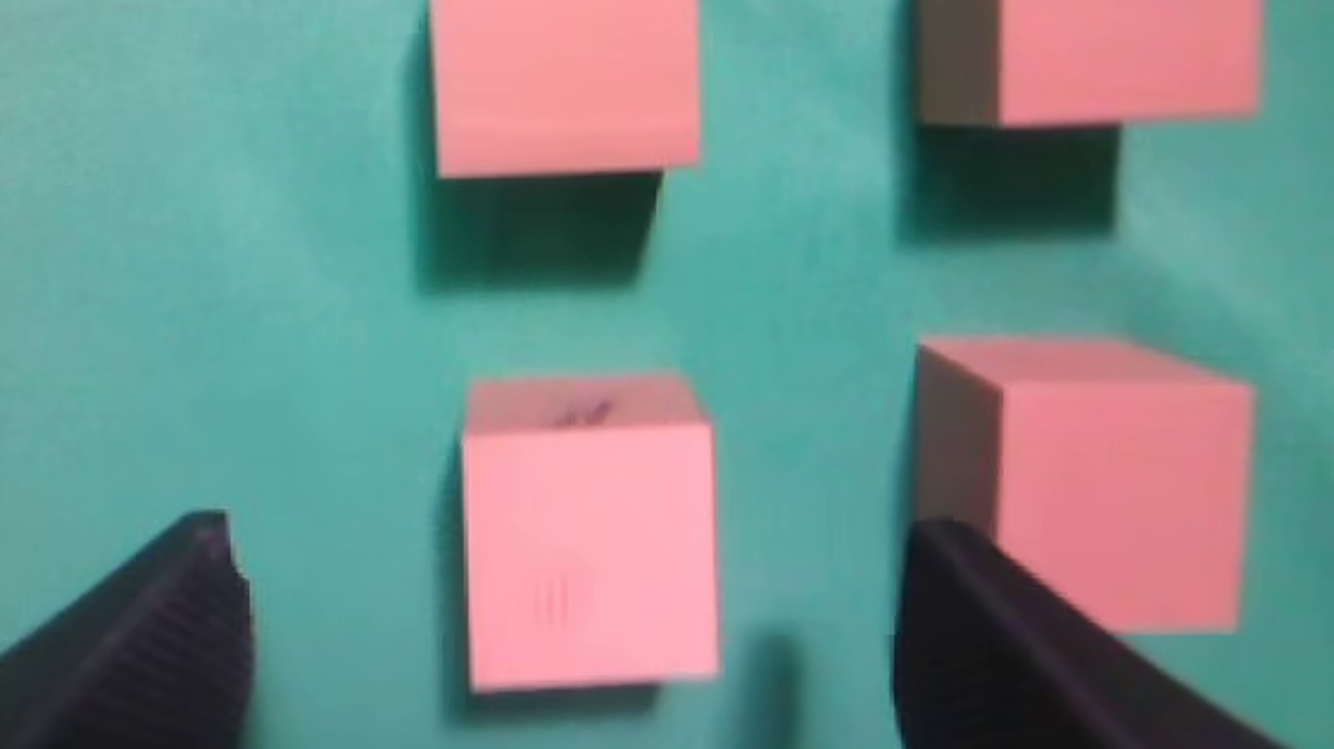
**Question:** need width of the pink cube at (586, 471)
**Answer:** 30 millimeters, roughly.

